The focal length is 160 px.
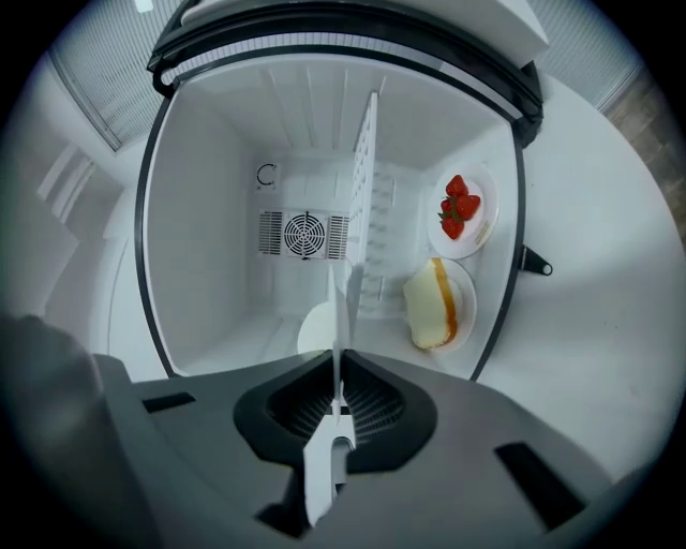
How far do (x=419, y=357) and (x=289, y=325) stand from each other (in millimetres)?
246

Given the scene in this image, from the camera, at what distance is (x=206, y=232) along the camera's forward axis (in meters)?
0.198

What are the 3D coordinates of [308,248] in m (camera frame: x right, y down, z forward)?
(-0.069, -0.048, 0.315)

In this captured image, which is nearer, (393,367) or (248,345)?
(393,367)

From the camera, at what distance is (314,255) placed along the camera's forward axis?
0.323 meters

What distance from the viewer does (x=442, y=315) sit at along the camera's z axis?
0.684ft

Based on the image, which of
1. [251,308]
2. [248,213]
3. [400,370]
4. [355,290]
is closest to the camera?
[400,370]

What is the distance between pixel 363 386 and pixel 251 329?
0.263m

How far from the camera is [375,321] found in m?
0.353

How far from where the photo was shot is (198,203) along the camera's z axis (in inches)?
6.79

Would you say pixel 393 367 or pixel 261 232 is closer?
pixel 393 367

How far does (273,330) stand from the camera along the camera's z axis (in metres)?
0.277

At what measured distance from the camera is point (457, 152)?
20.0 cm

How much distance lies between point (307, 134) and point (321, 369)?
32.3 cm

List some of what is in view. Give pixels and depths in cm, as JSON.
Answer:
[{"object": "fan grille", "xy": [303, 234], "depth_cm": 30.9}, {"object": "sandwich", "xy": [438, 305], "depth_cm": 21.8}]

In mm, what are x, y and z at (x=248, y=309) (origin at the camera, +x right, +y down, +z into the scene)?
(-210, 82, 325)

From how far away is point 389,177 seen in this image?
0.304 meters

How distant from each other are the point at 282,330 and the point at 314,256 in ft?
0.514
